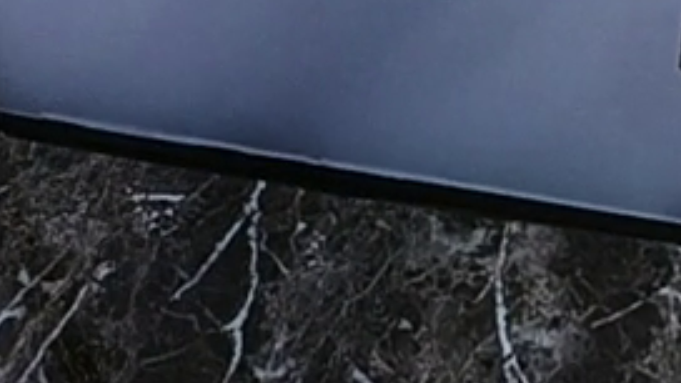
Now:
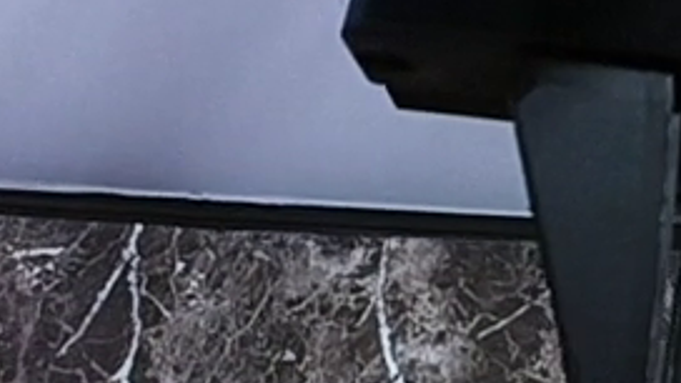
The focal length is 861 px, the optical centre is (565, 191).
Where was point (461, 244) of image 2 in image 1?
[581, 235]
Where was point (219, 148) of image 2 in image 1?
[346, 117]
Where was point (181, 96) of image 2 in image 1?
[316, 61]
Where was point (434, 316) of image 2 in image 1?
[550, 302]
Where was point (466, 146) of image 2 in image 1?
[592, 147]
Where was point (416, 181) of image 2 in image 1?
[538, 170]
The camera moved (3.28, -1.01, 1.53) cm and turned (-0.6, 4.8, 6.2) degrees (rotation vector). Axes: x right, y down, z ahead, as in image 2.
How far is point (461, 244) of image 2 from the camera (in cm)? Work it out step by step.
Same point in image 1: (581, 235)
Lens distortion: small
Without the rotation = (581, 235) rotated by (0.6, -4.8, -6.2) degrees = (513, 228)
Shift in x = 513 - 461 = 52 px
Pixels from centre = 513 - 565 = -52 px
Depth = (focal length * move right - pixels from centre * move ahead) / shift = (861 * 3.28 - (-52) * 1.53) / 52 = (2824.08 - (-79.56)) / 52 = 2903.64 / 52 = 55.8 cm
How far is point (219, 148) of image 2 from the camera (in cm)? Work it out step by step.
Same point in image 1: (346, 117)
Lens distortion: too large to triangulate
Depth by eye: about 59.6 cm
